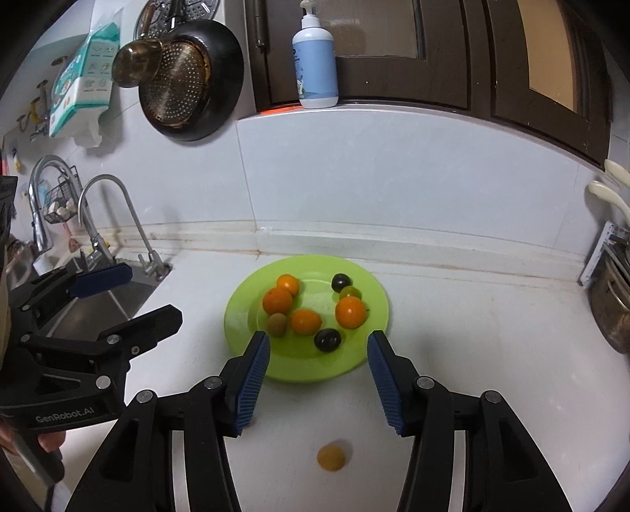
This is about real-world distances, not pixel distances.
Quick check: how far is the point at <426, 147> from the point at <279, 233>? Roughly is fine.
That's roughly 28 centimetres.
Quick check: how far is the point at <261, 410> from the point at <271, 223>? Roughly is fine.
That's roughly 31 centimetres.
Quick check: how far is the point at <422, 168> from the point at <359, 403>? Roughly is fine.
That's roughly 32 centimetres.
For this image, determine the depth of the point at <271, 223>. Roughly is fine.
Somewhere near 43 centimetres.
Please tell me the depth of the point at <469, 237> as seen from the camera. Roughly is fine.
Approximately 35 centimetres.
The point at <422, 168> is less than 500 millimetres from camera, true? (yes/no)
Yes
